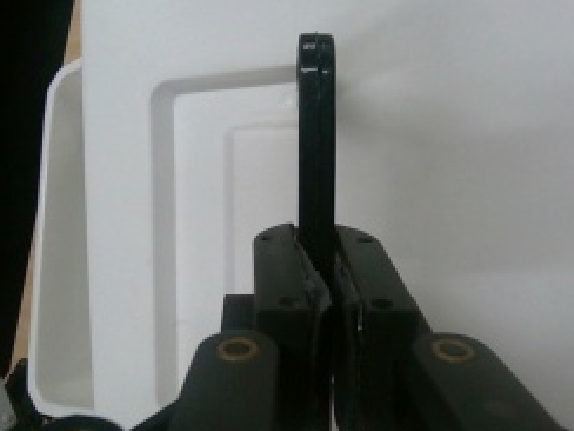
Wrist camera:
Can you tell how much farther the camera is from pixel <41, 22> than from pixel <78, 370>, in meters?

approximately 0.823 m

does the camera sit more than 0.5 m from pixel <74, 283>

no

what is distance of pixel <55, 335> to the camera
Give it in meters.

approximately 0.339 m

